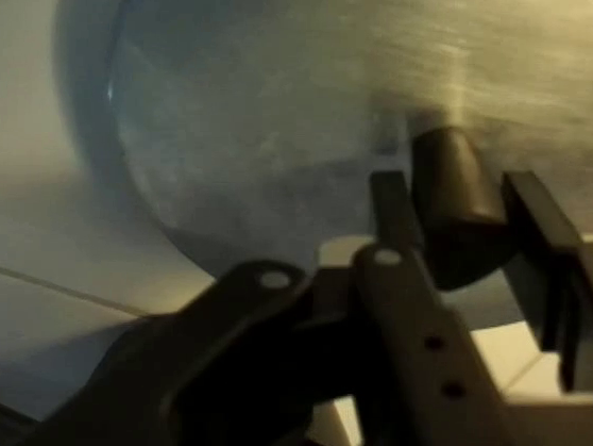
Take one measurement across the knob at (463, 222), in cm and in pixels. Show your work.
Real size ≈ 3.4 cm
Endpoints: (439, 128), (478, 280)
Size in pixels = √((478 - 439)² + (280 - 128)²) = 157 px
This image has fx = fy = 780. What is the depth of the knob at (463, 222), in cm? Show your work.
Depth = focal length × real size / size in pixels = 780 × 3.4 / 157 = 16.9 cm
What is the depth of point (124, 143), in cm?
18.1
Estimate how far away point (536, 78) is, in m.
0.17
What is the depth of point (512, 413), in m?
0.09
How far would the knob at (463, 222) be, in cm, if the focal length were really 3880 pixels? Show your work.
Depth = focal length × real size / size in pixels = 3880 × 3.4 / 157 = 84.0 cm
